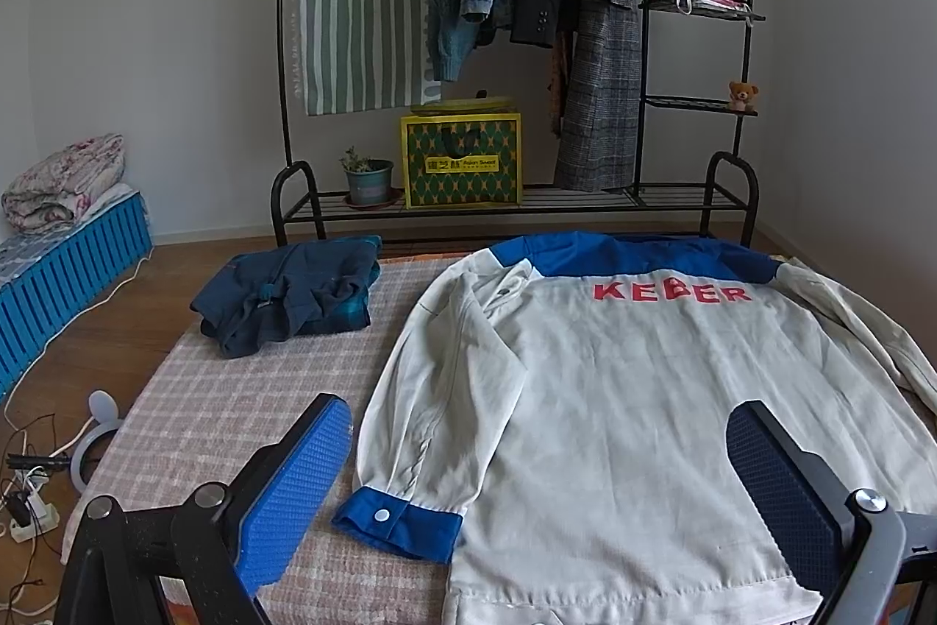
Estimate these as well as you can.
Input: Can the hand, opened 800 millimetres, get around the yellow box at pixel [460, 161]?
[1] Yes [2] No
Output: 1
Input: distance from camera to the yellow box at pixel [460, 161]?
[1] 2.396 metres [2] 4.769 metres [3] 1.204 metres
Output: 3
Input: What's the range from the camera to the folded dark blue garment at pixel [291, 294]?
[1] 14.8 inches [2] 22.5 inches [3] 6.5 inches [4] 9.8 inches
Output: 2
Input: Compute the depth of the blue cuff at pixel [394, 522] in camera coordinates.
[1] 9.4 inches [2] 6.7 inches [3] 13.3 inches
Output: 3
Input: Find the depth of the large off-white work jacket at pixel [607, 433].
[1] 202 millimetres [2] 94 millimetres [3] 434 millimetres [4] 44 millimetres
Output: 3
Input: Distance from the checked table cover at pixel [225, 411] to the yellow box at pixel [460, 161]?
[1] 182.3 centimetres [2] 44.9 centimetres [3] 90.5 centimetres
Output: 3
